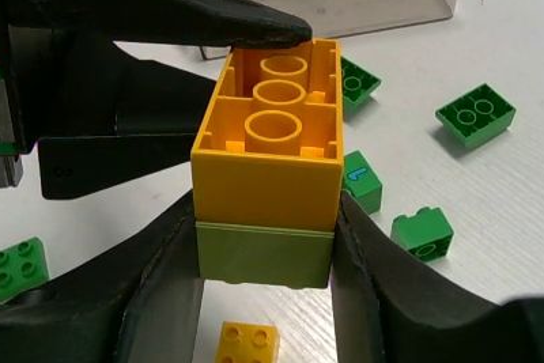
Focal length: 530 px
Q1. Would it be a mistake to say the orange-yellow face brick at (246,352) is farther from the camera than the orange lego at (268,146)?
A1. No

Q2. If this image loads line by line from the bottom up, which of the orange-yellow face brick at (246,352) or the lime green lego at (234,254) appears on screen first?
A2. The orange-yellow face brick

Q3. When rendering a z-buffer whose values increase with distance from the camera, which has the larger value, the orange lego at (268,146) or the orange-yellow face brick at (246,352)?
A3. The orange-yellow face brick

